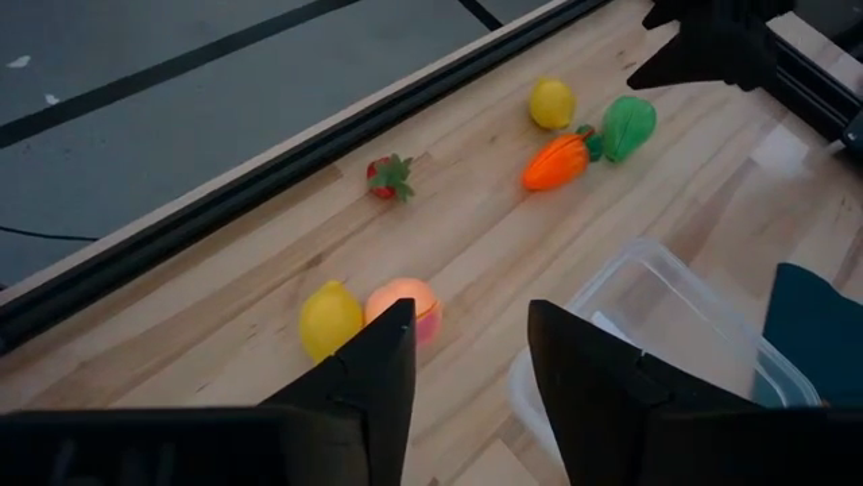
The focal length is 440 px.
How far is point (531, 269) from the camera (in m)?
0.370
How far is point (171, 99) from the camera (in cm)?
131.1
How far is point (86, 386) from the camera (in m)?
0.275
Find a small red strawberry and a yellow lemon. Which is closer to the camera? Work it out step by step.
Small red strawberry: pixel (390, 176), depth ~ 35.3 cm
Yellow lemon: pixel (332, 319), depth ~ 28.4 cm
Comparison: 28.4 < 35.3
Closer to the camera: yellow lemon
